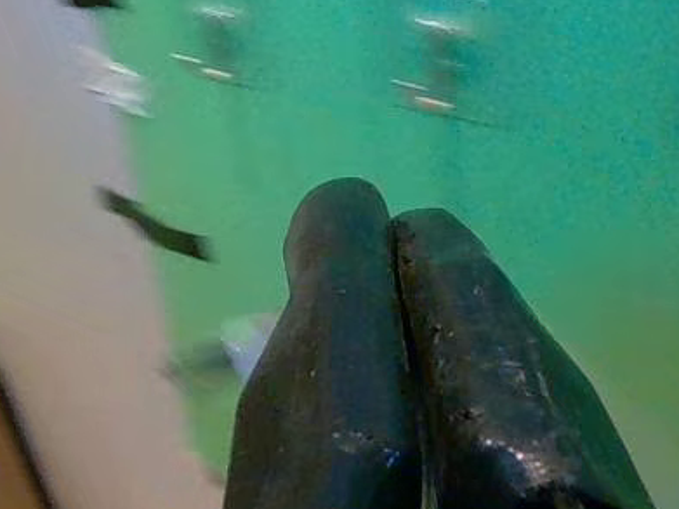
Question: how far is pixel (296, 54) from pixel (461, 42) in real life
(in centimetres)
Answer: about 7.1 centimetres

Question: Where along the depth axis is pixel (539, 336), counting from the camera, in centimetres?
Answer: about 6.9 centimetres

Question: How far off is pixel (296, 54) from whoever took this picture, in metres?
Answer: about 0.250 metres

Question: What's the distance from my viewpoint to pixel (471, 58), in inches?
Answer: about 7.9 inches

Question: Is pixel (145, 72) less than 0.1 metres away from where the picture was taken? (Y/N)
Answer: N

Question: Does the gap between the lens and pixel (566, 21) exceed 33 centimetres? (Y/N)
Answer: N

